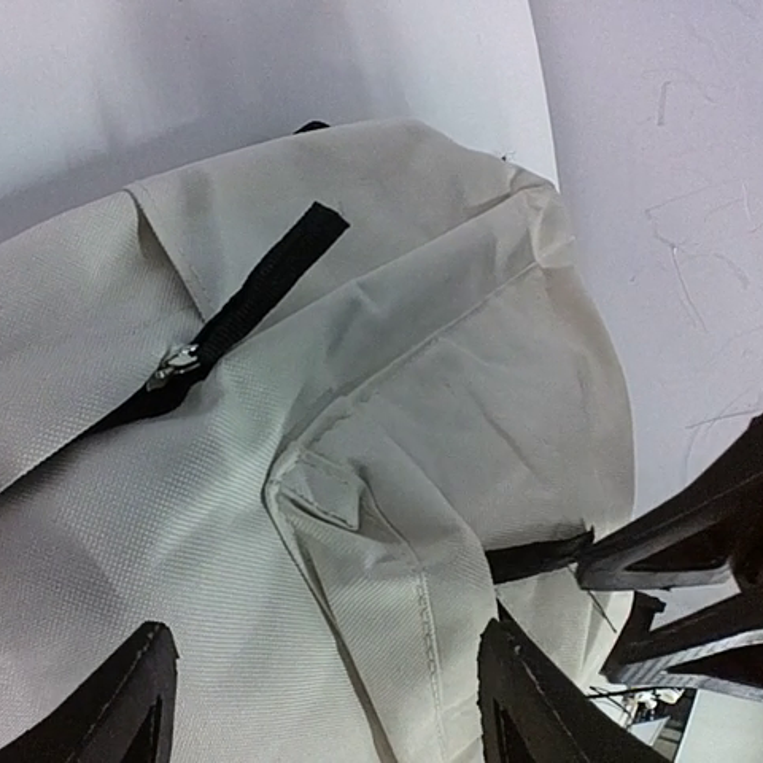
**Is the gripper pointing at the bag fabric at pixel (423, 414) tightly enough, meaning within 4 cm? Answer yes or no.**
yes

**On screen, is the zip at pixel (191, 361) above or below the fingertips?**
above

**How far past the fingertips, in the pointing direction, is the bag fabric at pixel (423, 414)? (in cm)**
7.9

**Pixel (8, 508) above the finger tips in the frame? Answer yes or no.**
yes

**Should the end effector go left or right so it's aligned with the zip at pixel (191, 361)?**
left

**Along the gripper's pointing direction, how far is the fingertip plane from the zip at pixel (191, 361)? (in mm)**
50

